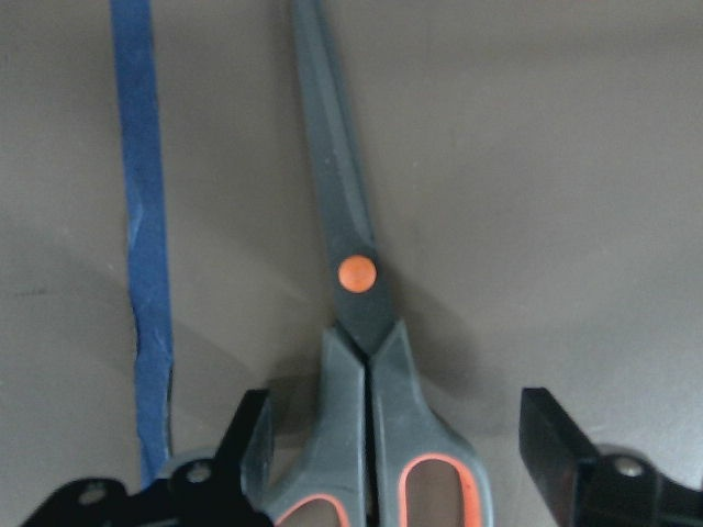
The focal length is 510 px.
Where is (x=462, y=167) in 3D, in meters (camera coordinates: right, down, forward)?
(0.030, -0.027, 0.144)

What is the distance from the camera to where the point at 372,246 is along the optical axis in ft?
0.461

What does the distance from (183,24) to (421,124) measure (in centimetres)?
6.8

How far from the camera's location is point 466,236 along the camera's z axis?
146 millimetres

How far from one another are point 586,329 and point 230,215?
0.360 ft

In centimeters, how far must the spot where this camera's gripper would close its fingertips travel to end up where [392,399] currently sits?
2.7

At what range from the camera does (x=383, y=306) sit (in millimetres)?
142

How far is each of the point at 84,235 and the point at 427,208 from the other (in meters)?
0.094

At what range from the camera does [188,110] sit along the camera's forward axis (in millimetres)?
135

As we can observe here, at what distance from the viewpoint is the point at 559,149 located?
0.146 m

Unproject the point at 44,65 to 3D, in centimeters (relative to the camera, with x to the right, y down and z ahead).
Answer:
(-8.0, -5.1, 13.0)

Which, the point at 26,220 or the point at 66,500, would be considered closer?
the point at 66,500

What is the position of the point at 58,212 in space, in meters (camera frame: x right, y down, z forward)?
(-0.079, -0.013, 0.135)

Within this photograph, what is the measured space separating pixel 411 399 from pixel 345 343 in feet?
0.080

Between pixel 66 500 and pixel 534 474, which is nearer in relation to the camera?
pixel 66 500

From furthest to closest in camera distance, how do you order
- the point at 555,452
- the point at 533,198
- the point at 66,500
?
the point at 533,198
the point at 555,452
the point at 66,500

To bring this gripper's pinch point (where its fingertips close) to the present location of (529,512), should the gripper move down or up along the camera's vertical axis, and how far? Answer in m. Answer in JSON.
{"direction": "down", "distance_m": 0.020}

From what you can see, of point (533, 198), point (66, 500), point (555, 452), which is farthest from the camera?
point (533, 198)

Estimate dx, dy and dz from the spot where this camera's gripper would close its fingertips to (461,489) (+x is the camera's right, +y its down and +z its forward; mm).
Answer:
(20, 11, -6)

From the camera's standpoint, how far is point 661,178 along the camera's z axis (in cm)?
15.0

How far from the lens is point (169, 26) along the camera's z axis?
0.132 meters

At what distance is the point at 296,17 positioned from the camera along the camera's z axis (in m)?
0.133

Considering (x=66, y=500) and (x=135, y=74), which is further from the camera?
(x=135, y=74)

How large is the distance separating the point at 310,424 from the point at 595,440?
89 millimetres

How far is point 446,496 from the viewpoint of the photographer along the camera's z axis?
0.155 m

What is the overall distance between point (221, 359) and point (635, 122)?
0.450ft

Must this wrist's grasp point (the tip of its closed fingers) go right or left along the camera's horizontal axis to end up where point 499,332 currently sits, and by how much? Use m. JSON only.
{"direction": "right", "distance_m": 0.030}
